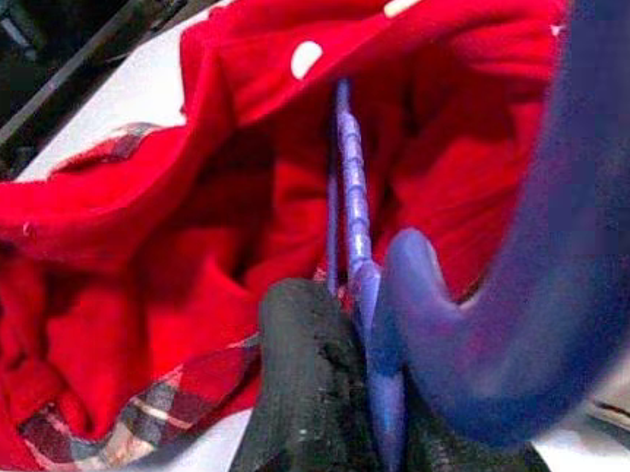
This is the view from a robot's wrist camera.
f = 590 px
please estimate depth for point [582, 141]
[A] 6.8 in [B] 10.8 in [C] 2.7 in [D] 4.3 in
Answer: C
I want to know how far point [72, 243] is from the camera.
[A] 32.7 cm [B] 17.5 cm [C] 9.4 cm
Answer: B
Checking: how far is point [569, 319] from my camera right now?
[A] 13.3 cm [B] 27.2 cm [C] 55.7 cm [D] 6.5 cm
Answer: D
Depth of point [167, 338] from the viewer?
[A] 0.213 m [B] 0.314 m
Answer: A
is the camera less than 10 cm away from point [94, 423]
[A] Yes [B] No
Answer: B
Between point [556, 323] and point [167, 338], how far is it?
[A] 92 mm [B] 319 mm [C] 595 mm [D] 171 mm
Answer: D
